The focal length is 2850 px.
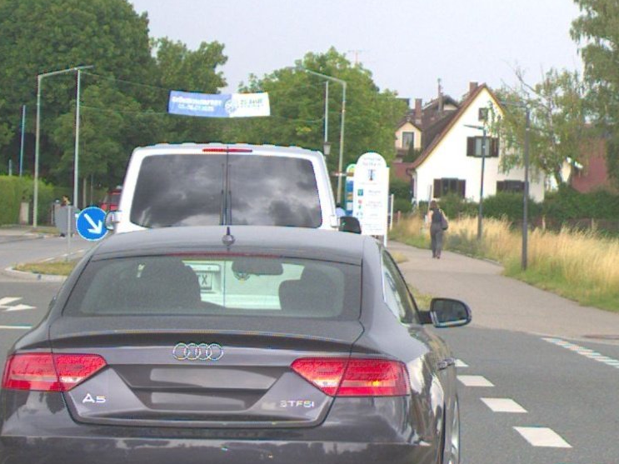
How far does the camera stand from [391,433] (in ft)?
34.8

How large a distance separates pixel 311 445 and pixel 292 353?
13.4 inches

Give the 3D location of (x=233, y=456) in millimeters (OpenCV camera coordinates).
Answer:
(-277, 809, 10370)

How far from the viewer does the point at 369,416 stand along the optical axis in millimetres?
10500

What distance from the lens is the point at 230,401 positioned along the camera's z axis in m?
10.6

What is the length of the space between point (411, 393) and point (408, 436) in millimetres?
161

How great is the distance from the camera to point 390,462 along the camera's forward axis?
1048 centimetres

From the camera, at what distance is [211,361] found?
1051cm

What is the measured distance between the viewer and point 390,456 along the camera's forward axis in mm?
10505

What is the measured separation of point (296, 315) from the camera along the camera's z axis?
1074 cm

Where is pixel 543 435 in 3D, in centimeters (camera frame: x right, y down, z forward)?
(157, 135, 1916)

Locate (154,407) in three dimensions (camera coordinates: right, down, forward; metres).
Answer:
(-0.57, 0.64, 10.50)

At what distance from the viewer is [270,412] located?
10.5 metres

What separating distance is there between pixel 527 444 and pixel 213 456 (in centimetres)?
826

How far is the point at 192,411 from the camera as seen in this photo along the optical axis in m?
10.6
